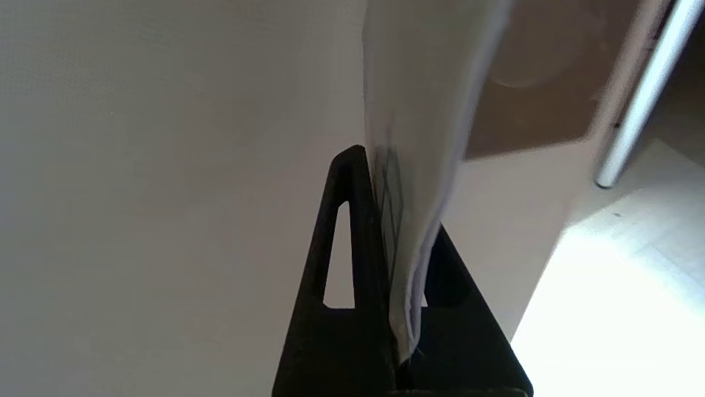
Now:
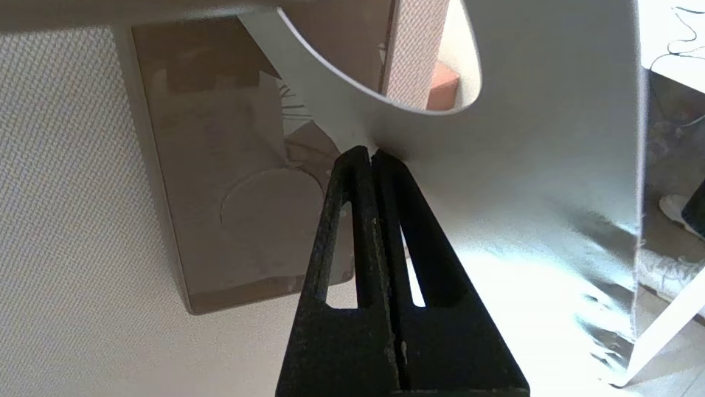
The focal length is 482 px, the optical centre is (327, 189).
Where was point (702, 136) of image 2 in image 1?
out of view
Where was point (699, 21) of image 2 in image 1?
out of view
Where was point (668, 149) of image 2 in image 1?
out of view
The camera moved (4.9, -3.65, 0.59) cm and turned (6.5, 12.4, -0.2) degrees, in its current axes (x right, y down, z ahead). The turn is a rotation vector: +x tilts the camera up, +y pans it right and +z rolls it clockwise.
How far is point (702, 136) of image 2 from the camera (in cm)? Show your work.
Same point in image 1: out of view, so can't triangulate
Estimated depth ≈ 139.3 cm
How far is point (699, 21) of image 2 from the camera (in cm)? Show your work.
Same point in image 1: out of view, so can't triangulate
Estimated depth ≈ 85.2 cm
